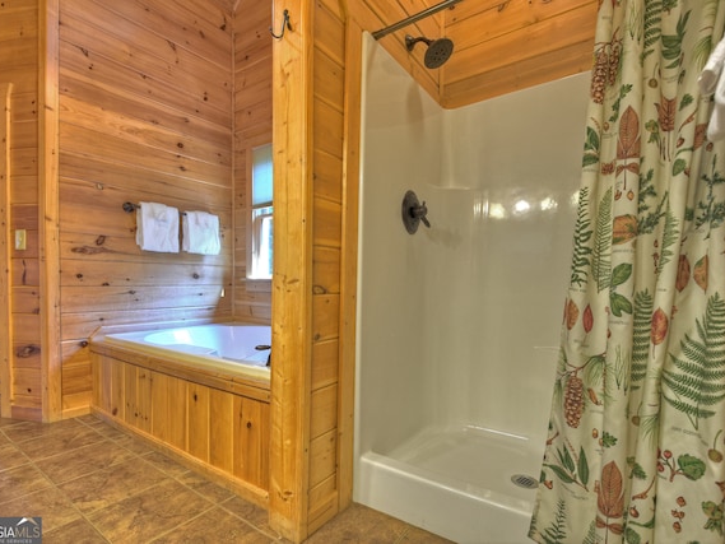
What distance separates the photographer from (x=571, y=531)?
3.15ft

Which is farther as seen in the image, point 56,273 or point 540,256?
point 56,273

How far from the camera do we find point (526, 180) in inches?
71.3

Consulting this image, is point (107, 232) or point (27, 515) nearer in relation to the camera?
point (27, 515)

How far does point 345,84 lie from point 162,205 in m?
2.00

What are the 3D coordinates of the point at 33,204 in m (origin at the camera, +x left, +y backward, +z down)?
(2.02, -2.18, -0.42)

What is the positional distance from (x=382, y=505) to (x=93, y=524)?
3.43 ft

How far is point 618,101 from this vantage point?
0.94 m

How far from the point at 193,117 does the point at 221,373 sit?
239 centimetres

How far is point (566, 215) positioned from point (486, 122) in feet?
2.21

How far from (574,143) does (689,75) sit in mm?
870

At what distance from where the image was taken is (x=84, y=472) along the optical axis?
5.27 ft

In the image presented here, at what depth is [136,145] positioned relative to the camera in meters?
2.60

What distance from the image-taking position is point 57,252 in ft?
7.16

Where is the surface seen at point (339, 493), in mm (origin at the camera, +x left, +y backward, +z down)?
(86, -1324, 844)

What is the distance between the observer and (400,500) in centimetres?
128

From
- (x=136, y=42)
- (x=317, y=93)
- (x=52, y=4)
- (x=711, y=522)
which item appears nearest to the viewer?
(x=711, y=522)

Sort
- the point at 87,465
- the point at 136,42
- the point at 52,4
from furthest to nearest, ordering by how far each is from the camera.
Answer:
the point at 136,42
the point at 52,4
the point at 87,465

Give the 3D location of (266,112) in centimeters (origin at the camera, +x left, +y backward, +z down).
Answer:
(82, -302, -138)

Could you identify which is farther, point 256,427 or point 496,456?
point 496,456

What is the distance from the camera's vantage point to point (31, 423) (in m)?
2.15

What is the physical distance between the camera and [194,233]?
2859 mm

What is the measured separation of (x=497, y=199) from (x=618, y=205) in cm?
102
